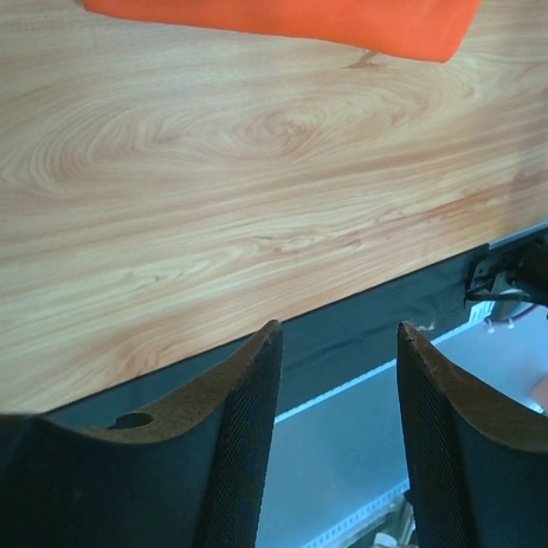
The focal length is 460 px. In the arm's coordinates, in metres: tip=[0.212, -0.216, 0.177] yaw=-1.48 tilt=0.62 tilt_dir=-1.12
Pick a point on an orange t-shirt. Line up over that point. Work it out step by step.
Orange t-shirt: at (403, 18)
Spot straight below the gripper: (175, 151)
Gap right in the picture ≈ 0.138 m
Gap up in the picture ≈ 0.060 m
Picture right, in the arm's axes = (cos(yaw), sin(yaw)) = (cos(-1.48), sin(-1.48)) = (0.091, -0.996)
Picture up, in the arm's axes = (-sin(yaw), cos(yaw)) = (0.996, 0.091)
Move = gap right * picture right + gap up * picture up = 0.138 * (0.091, -0.996) + 0.060 * (0.996, 0.091) = (0.072, -0.132) m
New position = tip + move = (0.212, -0.216) + (0.072, -0.132) = (0.284, -0.348) m
Length of the move = sqrt(0.072^2 + (-0.132)^2) = 0.150 m
Lined up to begin with (within 0.02 m)? 0.150 >= 0.02, so no
